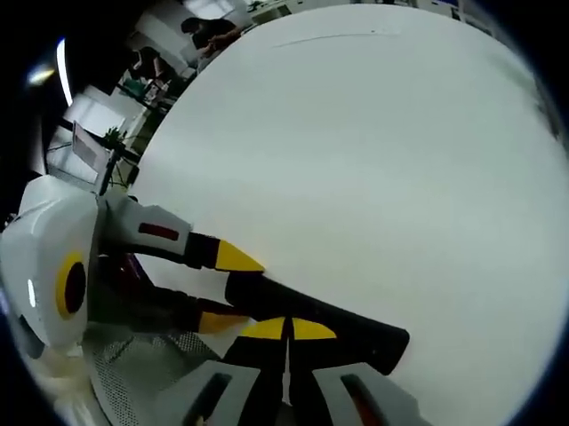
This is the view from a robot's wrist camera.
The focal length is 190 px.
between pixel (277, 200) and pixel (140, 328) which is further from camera I'd go with pixel (277, 200).
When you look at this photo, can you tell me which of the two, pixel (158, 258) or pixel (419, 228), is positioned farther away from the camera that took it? Pixel (158, 258) is further away.
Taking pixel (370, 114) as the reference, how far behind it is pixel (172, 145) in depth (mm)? About 195 millimeters.
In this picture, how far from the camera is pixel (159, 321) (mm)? The depth is 98 millimeters.
